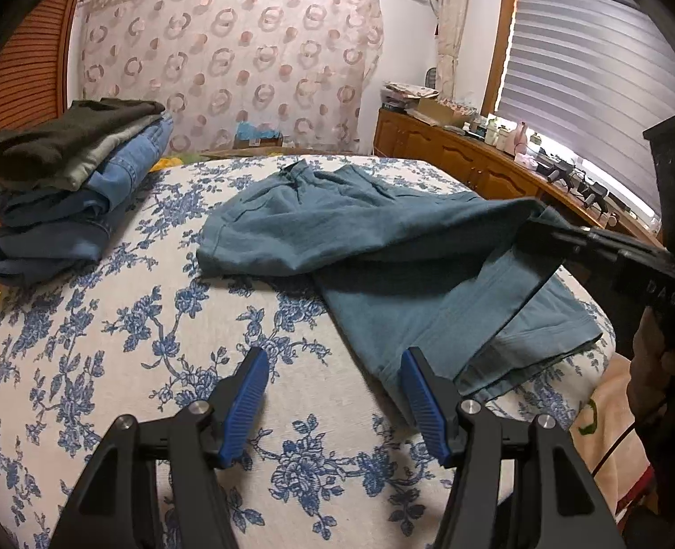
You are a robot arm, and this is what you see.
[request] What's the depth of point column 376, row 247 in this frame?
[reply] About 6.8 in
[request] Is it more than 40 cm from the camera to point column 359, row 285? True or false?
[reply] False
